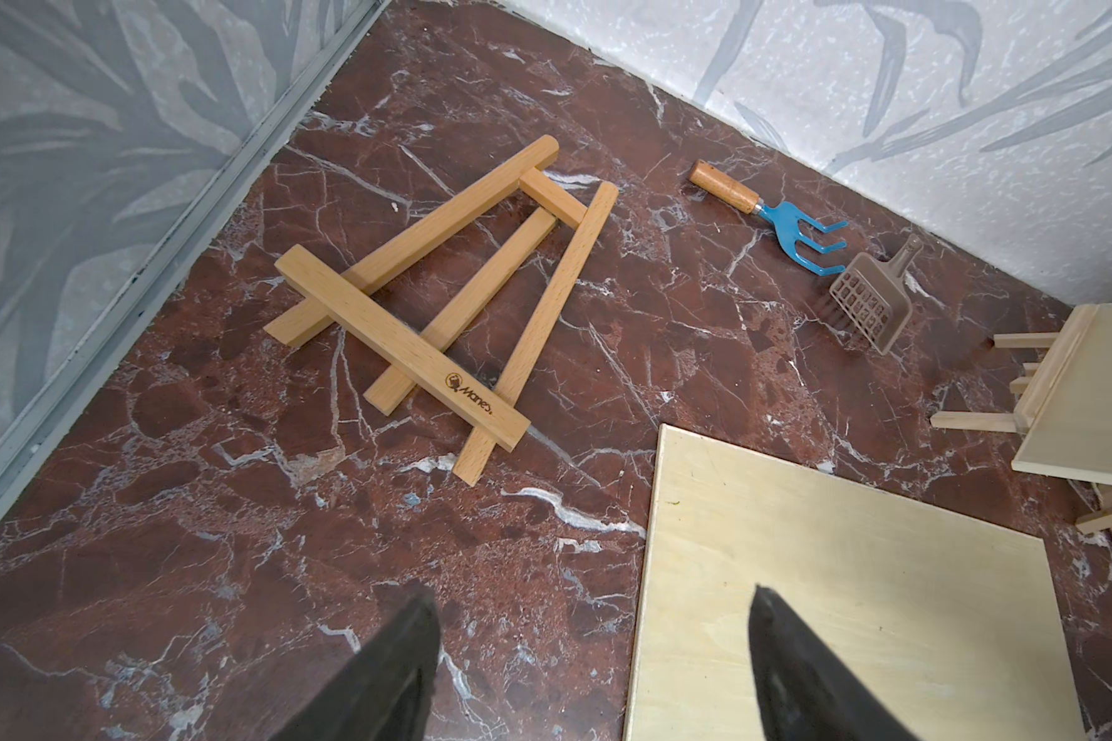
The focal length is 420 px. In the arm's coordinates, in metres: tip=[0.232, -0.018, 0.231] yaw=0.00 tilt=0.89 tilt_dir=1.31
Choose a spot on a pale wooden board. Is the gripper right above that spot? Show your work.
Pale wooden board: pixel (922, 588)
Spot straight below the gripper: (496, 572)
Error right in the image ~ 0.384 m
Error up in the image ~ -0.020 m
Image right, in the arm's axes = (cos(yaw), sin(yaw)) = (cos(0.00), sin(0.00)) = (1.000, 0.000)
Image up, in the arm's axes = (-sin(yaw), cos(yaw)) = (0.000, 1.000)
Move = error right * image right + error up * image up = 0.384 * (1.000, 0.000) + (-0.020) * (0.000, 1.000) = (0.384, -0.020) m
Goal = tip + move = (0.232, -0.018) + (0.384, -0.020) = (0.616, -0.038) m
Distance to move = sqrt(0.384**2 + (-0.020)**2) = 0.385 m
Lined up (within 0.02 m)? 0.385 >= 0.02, so no
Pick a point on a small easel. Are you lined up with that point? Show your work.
Small easel: pixel (337, 301)
Spot straight below the gripper: (496, 572)
Error right in the image ~ -0.117 m
Error up in the image ~ 0.155 m
Image right, in the arm's axes = (cos(yaw), sin(yaw)) = (cos(0.00), sin(0.00)) = (1.000, 0.000)
Image up, in the arm's axes = (-sin(yaw), cos(yaw)) = (0.000, 1.000)
Move = error right * image right + error up * image up = -0.117 * (1.000, 0.000) + 0.155 * (0.000, 1.000) = (-0.117, 0.155) m
Goal = tip + move = (0.232, -0.018) + (-0.117, 0.155) = (0.115, 0.137) m
Distance to move = sqrt((-0.117)**2 + 0.155**2) = 0.194 m
Lined up (within 0.02 m)? 0.194 >= 0.02, so no
